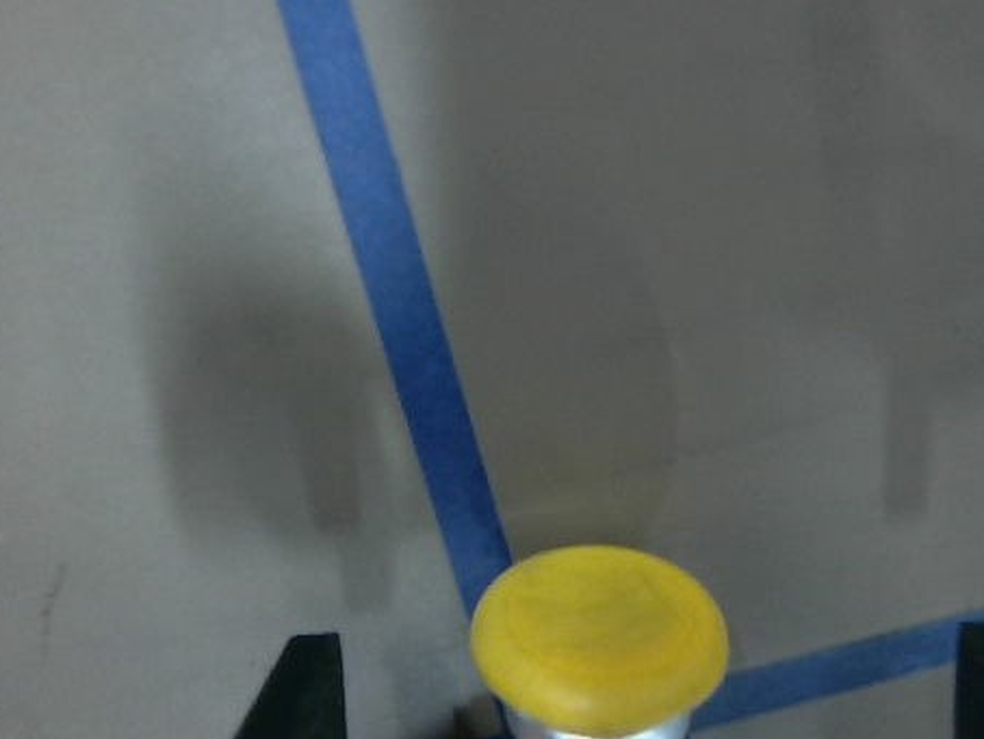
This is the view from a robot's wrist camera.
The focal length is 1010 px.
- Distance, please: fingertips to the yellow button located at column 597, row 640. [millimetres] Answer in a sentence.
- The straight-line distance between the gripper tips and the yellow button located at column 597, row 640 is 17 mm.
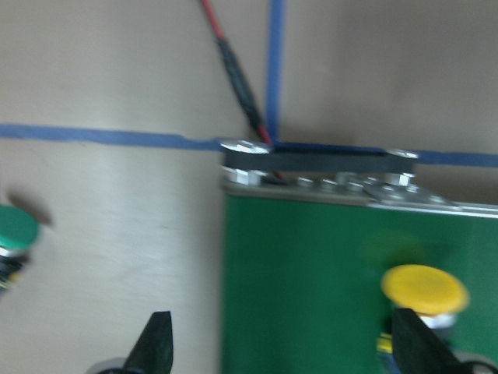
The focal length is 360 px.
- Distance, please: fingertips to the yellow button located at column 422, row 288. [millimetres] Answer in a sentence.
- The straight-line distance between the gripper tips and the yellow button located at column 422, row 288 is 98 mm.
